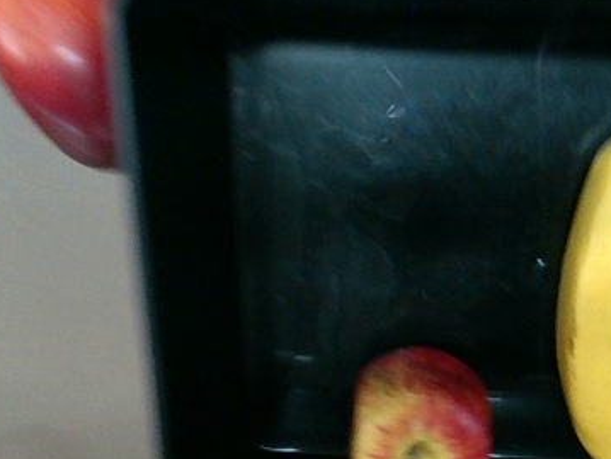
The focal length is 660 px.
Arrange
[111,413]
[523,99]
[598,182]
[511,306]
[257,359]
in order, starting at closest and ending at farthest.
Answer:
[598,182] < [523,99] < [511,306] < [257,359] < [111,413]

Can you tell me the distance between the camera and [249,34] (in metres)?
0.312

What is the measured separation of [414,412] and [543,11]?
168 millimetres

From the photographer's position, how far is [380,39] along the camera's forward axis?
30.2cm

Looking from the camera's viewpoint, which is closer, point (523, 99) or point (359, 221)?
point (523, 99)

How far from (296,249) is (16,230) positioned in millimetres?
143

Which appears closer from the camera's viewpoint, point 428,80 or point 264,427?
point 428,80

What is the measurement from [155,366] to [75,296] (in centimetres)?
12.6

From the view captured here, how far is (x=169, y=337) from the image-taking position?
0.847 feet

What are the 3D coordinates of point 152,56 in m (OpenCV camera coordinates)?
(-0.052, -0.059, 0.243)

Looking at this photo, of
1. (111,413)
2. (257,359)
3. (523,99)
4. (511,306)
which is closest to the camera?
(523,99)

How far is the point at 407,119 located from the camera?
0.309 meters

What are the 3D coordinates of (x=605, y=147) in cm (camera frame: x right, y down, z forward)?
(13.2, -3.7, 28.1)

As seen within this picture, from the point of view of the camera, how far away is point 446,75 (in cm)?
30.2

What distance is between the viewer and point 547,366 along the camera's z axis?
0.325 metres

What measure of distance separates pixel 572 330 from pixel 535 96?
0.356ft

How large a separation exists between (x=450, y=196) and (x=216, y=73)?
11.9 centimetres

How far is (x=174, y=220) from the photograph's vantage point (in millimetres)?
263

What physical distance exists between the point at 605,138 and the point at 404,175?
95mm

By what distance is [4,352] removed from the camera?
1.224 ft

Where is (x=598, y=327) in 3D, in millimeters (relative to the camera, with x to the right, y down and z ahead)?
(130, 43, 277)

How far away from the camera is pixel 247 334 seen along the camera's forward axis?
0.345 m

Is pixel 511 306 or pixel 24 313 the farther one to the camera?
pixel 24 313
